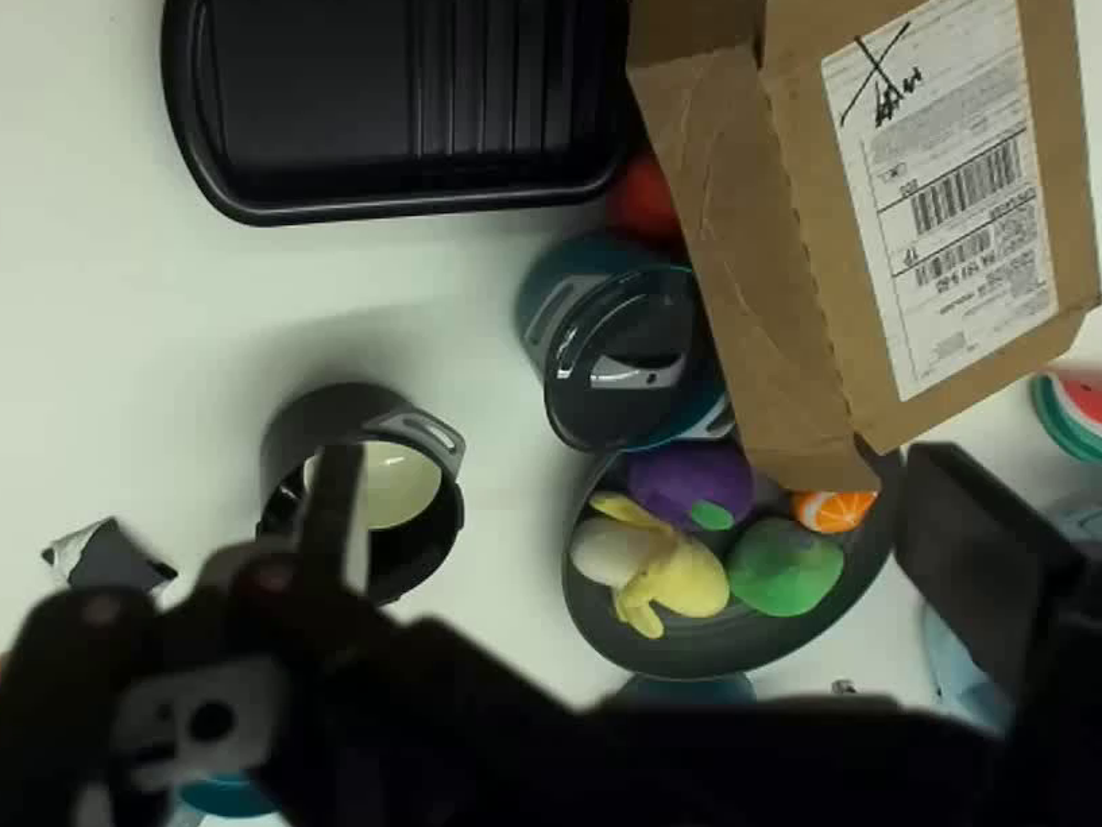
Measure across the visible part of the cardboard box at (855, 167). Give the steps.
Real size ≈ 20.4 cm
Endpoints: (672, 185), (1085, 145)
Size in the image = √((1085 − 672)² + (185 − 145)²) = 415 px
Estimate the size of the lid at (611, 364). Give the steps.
Real size ≈ 9.4 cm
Endpoints: (543, 379), (709, 343)
Size in the image = √((709 − 543)² + (379 − 343)²) = 170 px
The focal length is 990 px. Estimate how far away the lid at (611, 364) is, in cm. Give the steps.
Distance from the camera = focal length × real size / size in the image = 990 × 9.4 / 170 = 54.7 cm
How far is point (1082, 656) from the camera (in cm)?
9.3
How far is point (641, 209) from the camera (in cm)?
54.3
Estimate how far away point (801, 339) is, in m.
0.505
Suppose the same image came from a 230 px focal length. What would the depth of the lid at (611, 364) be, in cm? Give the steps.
Distance from the camera = focal length × real size / size in the image = 230 × 9.4 / 170 = 12.7 cm
